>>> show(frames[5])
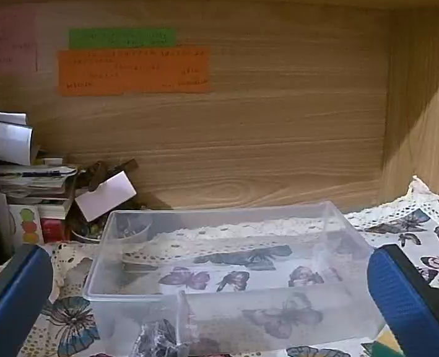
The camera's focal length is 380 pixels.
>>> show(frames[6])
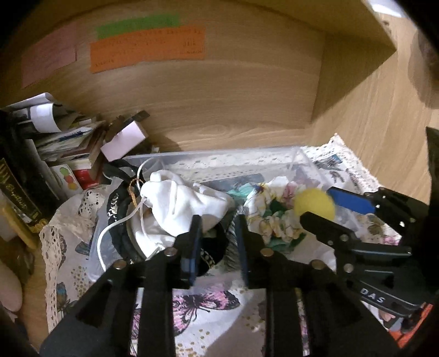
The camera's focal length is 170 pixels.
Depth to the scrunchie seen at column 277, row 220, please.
Looks like 16.8 cm.
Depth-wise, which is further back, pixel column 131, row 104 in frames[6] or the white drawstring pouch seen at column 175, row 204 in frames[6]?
Pixel column 131, row 104 in frames[6] lies farther out.
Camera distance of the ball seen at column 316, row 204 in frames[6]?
The camera is 14.1 cm from the ball seen at column 316, row 204 in frames[6].
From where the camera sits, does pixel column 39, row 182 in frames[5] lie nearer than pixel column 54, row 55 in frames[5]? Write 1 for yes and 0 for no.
1
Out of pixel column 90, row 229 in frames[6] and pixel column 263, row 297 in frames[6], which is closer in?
Going with pixel column 263, row 297 in frames[6].
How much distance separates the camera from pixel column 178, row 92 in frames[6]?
Somewhere near 27.8 cm.
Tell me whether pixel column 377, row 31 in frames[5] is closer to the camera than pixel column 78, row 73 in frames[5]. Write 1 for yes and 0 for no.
0
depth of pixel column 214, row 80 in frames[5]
Its depth is about 52.7 cm.
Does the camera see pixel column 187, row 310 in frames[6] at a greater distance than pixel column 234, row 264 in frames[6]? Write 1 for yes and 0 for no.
0
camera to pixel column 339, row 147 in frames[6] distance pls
It's 34.0 cm away.
